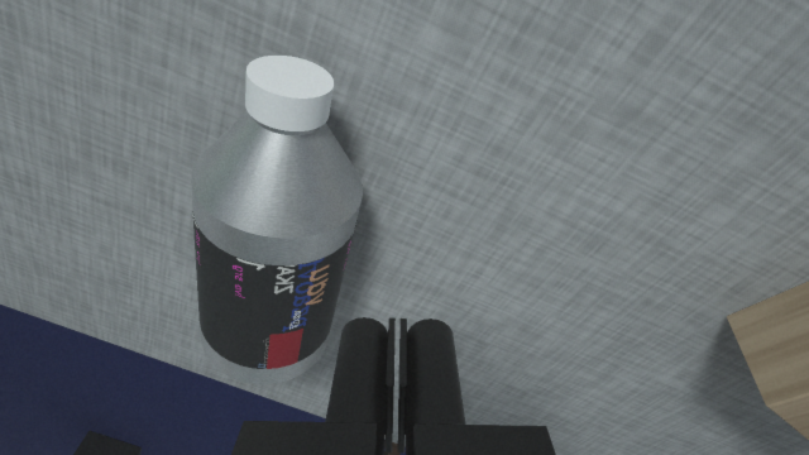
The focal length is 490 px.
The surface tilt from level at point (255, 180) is 35 degrees.
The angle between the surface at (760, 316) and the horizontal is 90 degrees.
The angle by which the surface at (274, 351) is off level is 24 degrees.
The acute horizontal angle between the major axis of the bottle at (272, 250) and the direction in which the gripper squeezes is 77 degrees.
